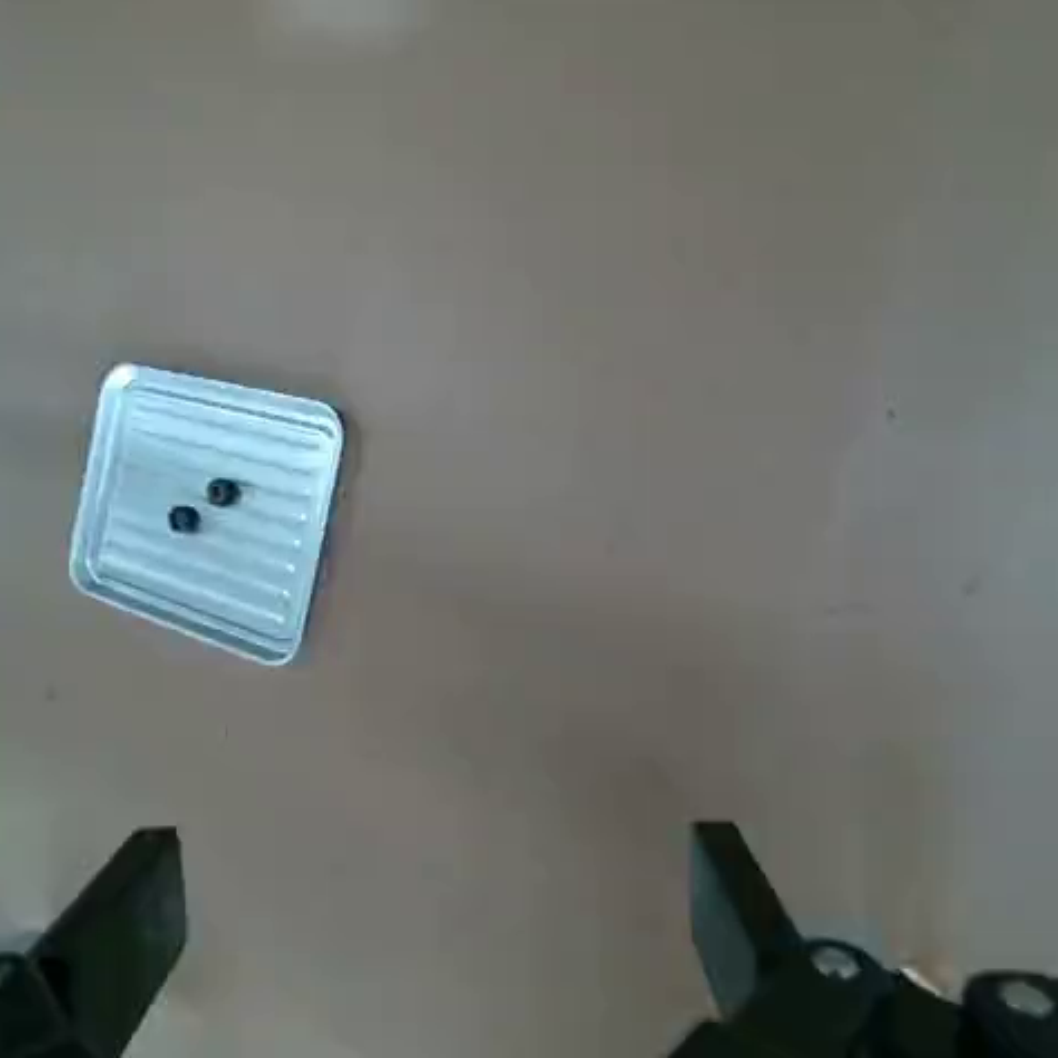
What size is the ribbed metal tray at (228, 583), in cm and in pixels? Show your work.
True size: about 19.7 cm
Edge pixels: (178, 628), (229, 386)
Size in pixels = sqrt((229 - 178)^2 + (628 - 386)^2) = 247 px
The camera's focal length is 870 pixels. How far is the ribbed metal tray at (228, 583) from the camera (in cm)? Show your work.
Depth = focal length * true size / size in pixels = 870 * 19.7 / 247 = 69.4 cm
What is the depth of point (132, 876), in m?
0.124
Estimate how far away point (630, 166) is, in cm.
54.4
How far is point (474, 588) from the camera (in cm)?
58.1
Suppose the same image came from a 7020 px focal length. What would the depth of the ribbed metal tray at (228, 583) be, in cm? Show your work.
Depth = focal length * true size / size in pixels = 7020 * 19.7 / 247 = 559.9 cm
